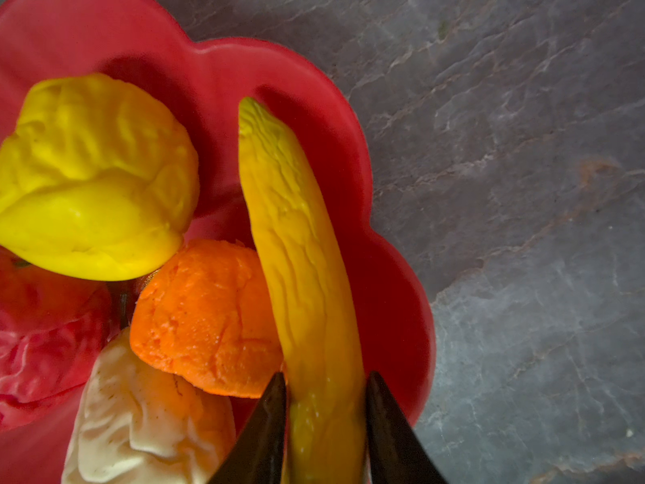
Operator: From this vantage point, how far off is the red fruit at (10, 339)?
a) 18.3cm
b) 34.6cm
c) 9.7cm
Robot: c)
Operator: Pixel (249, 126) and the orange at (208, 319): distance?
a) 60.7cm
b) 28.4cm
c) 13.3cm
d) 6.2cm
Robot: d)
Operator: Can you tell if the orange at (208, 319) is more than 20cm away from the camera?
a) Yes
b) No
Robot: b)
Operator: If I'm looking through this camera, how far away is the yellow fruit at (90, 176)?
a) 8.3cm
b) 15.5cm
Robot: a)
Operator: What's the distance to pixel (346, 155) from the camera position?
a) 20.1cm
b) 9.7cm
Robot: b)
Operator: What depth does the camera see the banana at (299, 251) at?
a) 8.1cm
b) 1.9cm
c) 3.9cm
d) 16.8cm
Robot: a)
